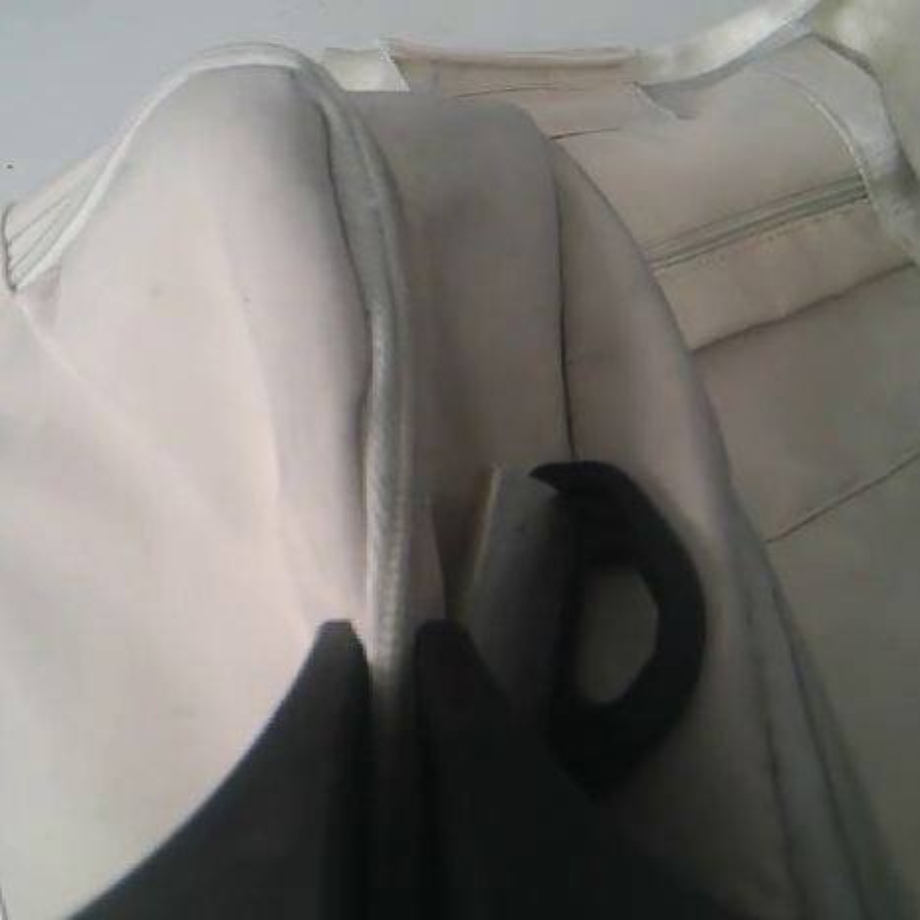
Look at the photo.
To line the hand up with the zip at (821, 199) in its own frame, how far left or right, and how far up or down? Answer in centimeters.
16 centimeters right and 3 centimeters up.

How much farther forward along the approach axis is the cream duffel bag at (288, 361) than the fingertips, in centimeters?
About 3 centimeters.

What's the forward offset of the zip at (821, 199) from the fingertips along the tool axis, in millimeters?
About 253 millimeters.

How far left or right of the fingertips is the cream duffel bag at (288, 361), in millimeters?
14 millimeters left.

